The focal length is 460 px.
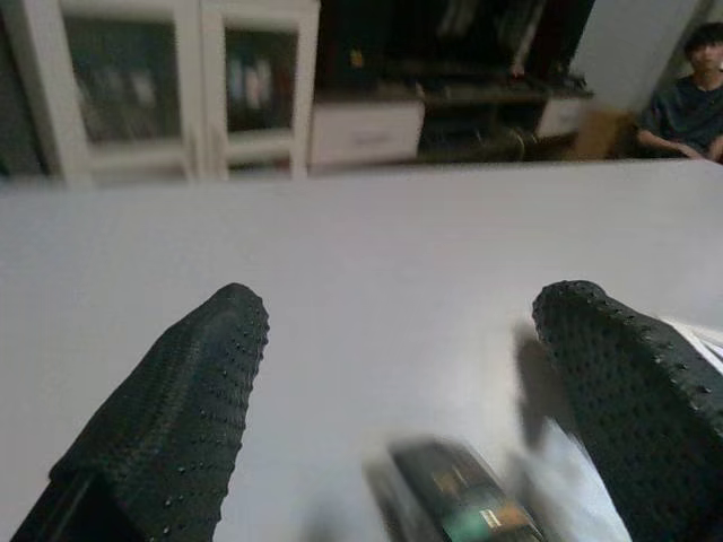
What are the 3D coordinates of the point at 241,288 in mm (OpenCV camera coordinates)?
(-26, 3, 96)

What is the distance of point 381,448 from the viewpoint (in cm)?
25.1

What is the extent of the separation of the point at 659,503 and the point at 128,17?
1143mm

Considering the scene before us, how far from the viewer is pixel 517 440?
26.5 cm

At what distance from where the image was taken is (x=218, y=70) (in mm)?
1085

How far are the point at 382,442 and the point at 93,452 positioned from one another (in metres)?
0.22

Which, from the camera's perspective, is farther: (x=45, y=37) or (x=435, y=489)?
(x=45, y=37)

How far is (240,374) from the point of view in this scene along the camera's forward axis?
0.281ft

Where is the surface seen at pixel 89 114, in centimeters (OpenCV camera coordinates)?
(-59.2, -33.9, 98.5)

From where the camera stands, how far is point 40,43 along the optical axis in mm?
851

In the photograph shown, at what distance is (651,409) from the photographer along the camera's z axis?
0.07 m

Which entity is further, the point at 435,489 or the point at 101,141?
the point at 101,141

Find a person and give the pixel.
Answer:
(690, 95)

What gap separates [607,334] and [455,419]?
0.689ft

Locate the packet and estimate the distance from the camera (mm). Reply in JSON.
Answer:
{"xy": [458, 501], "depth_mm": 196}

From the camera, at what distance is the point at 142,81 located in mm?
1012

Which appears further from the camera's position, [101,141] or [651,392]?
[101,141]

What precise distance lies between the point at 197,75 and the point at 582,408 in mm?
1168

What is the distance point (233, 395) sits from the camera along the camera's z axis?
0.08m
